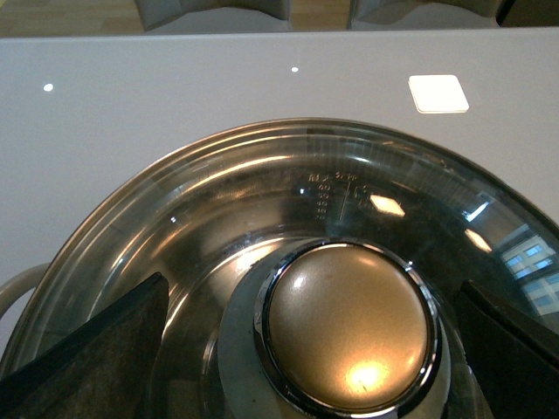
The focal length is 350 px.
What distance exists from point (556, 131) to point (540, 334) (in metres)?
0.43

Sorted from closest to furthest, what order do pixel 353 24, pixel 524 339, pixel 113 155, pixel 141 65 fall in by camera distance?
pixel 524 339 → pixel 113 155 → pixel 141 65 → pixel 353 24

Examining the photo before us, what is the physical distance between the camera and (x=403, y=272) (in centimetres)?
9.1

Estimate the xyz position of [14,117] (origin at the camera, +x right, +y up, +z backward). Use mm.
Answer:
(-320, 118, -418)

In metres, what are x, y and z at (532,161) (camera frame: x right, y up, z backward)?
(0.273, 0.057, -0.371)

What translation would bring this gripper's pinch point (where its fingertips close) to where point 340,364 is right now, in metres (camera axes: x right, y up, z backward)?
(0.005, -0.013, 0.022)

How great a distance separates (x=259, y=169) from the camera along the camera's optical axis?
0.644ft

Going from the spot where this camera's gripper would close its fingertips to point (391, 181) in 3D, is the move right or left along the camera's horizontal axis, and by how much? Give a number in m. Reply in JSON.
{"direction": "right", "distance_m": 0.054}

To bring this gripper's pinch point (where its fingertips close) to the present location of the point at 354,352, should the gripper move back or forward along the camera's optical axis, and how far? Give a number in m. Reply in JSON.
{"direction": "back", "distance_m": 0.021}

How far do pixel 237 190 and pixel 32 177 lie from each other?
0.968 feet

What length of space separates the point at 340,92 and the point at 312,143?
0.26 m

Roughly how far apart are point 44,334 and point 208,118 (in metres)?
0.31

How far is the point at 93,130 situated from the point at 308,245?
397 mm

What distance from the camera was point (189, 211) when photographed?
189 mm

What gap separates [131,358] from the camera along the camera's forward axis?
0.266ft

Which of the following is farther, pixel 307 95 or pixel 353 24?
pixel 353 24

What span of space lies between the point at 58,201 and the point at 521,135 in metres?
0.51

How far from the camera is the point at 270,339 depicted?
0.08 metres

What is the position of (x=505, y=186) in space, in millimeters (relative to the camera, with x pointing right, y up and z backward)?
(116, 14, -176)

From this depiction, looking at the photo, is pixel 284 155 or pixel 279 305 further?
pixel 284 155

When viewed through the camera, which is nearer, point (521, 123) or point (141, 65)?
point (521, 123)

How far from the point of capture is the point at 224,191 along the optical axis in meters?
0.20

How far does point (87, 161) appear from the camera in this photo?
37.9 cm

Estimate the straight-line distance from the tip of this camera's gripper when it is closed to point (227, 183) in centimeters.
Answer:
10.7

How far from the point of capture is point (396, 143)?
193mm

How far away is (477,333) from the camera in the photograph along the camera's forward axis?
3.55 inches

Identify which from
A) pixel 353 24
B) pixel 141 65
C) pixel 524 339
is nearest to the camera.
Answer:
pixel 524 339
